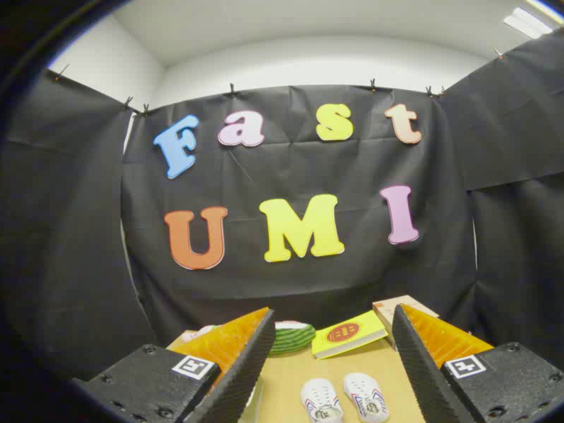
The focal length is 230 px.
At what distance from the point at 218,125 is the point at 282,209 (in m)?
0.608

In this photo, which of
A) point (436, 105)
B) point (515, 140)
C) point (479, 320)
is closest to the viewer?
point (515, 140)

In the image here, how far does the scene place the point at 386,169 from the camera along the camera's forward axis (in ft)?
3.271

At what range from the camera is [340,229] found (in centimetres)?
97.3

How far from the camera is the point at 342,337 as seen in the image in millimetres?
656

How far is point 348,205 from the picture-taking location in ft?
3.246

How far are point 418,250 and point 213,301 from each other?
1.014 metres

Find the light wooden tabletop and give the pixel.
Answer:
(285,415)

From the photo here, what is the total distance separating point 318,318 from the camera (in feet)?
3.011

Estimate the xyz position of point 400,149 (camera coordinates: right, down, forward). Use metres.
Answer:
(0.580, -0.371, 1.002)

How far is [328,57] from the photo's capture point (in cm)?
124.0

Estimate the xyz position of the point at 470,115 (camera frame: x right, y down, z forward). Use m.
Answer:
(0.922, -0.601, 0.766)

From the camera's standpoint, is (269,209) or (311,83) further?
(311,83)

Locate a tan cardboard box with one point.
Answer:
(391,305)

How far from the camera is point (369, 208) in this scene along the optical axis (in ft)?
3.203

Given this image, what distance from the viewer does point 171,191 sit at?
3.431 feet

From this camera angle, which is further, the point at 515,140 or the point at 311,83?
the point at 311,83

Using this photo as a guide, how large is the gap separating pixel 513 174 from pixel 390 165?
0.612 meters

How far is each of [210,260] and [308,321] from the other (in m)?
0.547
